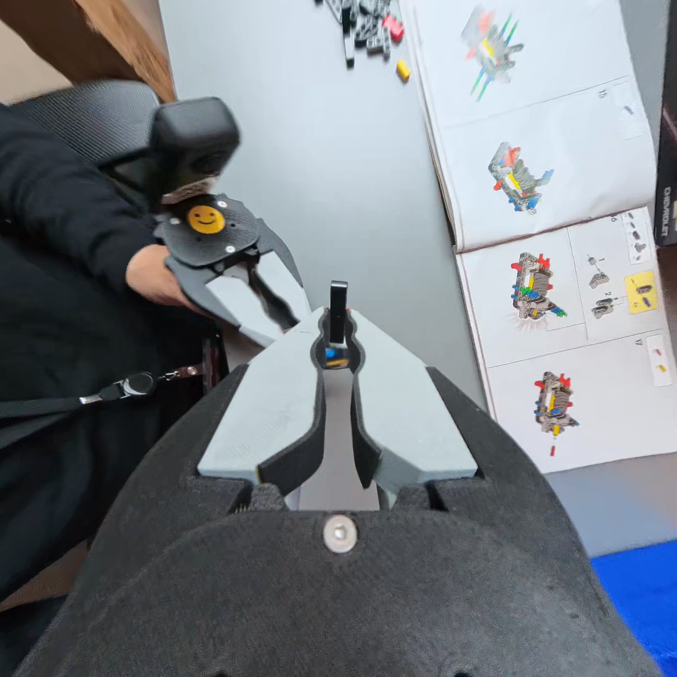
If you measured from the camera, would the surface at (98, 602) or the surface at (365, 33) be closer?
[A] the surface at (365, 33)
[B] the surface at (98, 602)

[B]

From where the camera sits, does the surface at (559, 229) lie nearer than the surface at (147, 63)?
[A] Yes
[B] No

[A]

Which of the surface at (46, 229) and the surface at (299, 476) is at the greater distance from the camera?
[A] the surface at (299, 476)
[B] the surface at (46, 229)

[B]

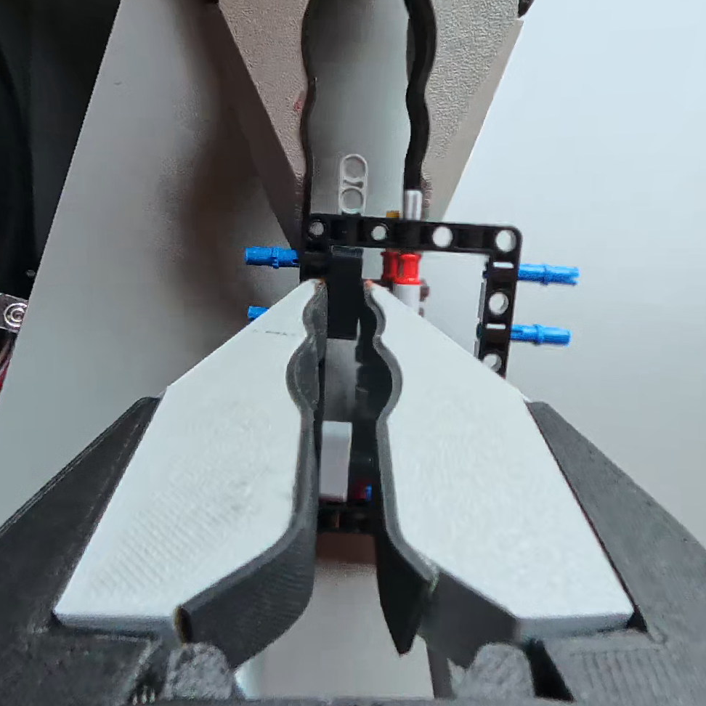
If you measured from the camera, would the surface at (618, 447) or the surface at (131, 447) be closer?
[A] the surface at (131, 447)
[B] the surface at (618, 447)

[A]

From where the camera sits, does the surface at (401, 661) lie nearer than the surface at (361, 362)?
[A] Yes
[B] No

[B]

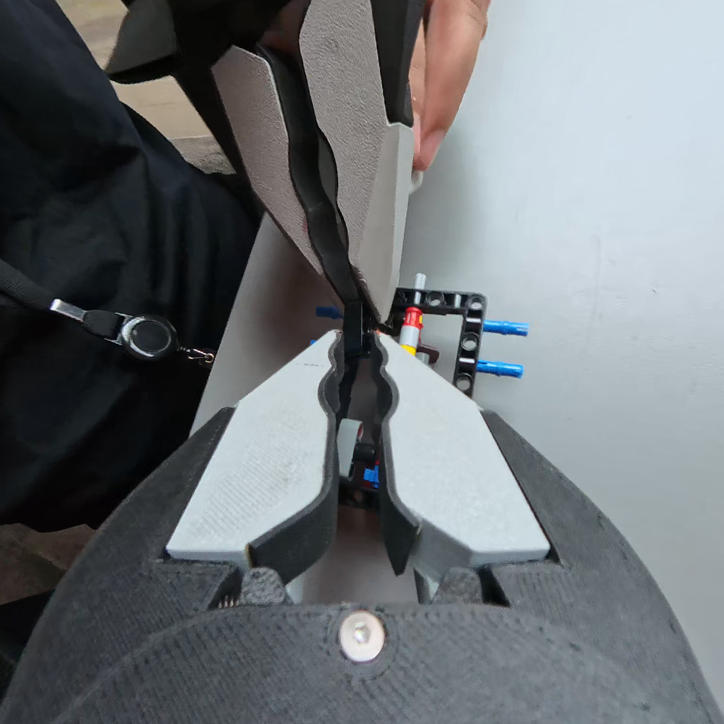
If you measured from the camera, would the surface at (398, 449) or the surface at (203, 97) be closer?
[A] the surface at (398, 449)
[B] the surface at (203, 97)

[A]

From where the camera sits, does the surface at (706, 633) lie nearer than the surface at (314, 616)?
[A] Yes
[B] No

[B]

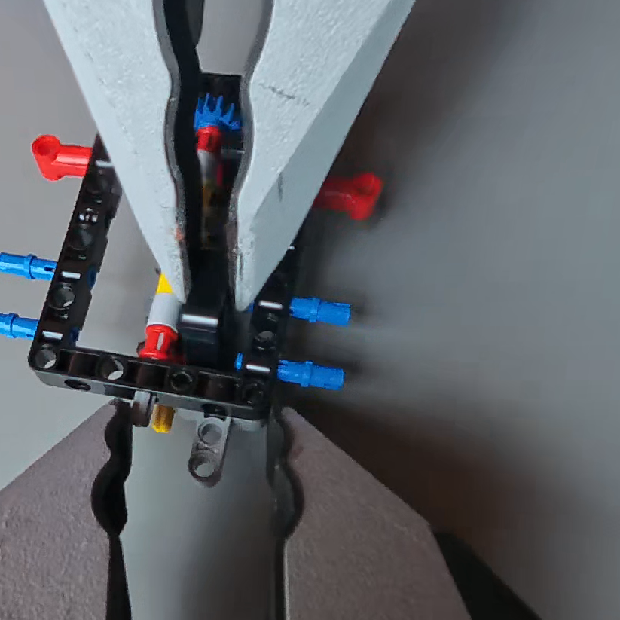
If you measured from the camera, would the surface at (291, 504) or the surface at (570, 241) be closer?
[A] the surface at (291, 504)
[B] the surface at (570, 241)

[A]

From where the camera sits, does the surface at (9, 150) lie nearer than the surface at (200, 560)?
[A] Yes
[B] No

[B]

